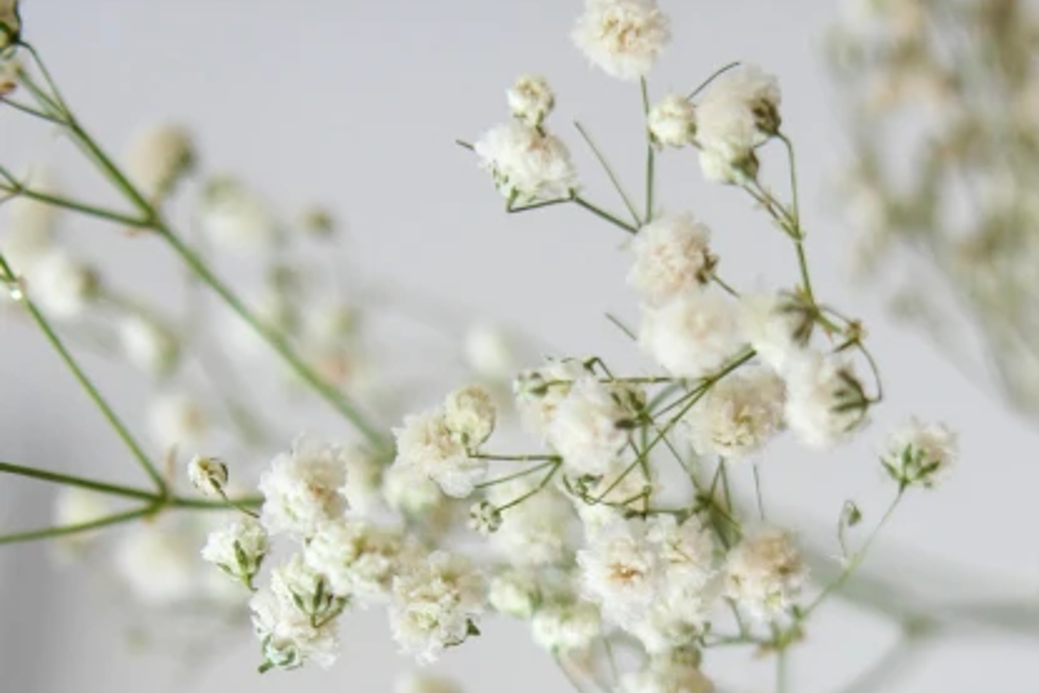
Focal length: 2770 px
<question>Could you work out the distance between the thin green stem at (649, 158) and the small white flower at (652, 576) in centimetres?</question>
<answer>3.0</answer>
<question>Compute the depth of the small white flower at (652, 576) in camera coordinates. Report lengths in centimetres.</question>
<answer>19.0</answer>
